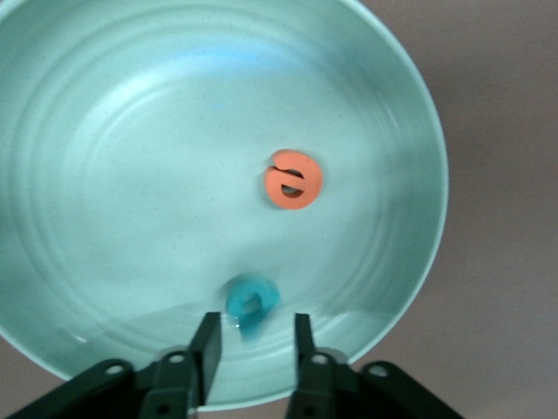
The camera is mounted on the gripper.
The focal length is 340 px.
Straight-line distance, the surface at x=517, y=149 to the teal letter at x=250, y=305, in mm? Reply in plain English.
The surface at x=517, y=149 and the teal letter at x=250, y=305 sit about 157 millimetres from each other.
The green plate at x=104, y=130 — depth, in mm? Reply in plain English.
The depth of the green plate at x=104, y=130 is 136 millimetres.
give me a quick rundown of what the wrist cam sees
A large round mint-green dish sits on a plain brownish-grey surface. Inside it are two small pieces, one orange and one teal-blue. Two black gripper fingers come in from the bottom edge, near the teal-blue piece.
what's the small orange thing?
a letter e
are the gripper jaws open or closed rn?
open
